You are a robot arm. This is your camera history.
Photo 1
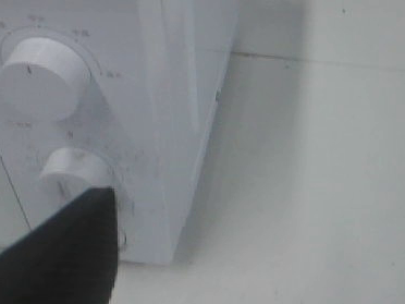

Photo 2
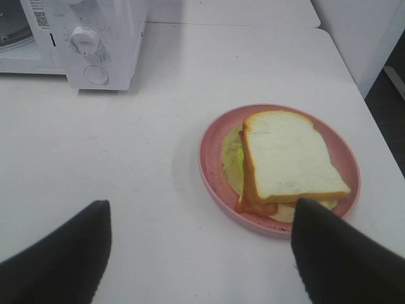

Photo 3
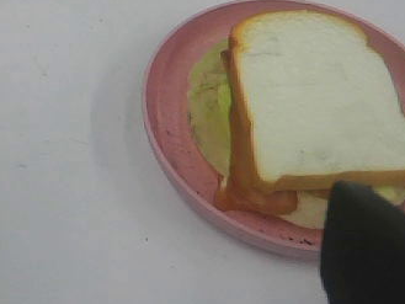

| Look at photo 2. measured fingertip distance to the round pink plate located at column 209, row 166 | 0.306 meters. |
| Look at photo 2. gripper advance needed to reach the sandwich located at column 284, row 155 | 0.252 meters. |
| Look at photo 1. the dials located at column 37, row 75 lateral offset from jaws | Left 0.105 meters. |
